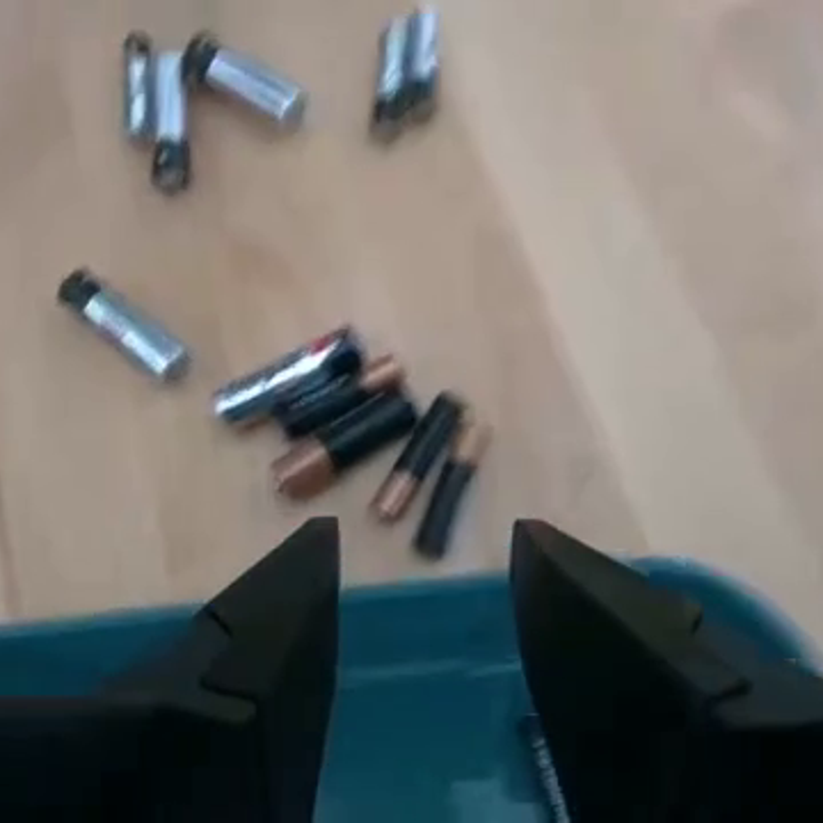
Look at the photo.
> Which way should a wrist camera swing, right or left, to re-center its view from the small battery @ (136, 332) to the silver battery @ (328, 355)?
right
> To slide the small battery @ (136, 332) until it touches the dark copper-ended battery @ (380, 421), which way, right or left, must the small battery @ (136, 332) be pushed as seen in the image?
right
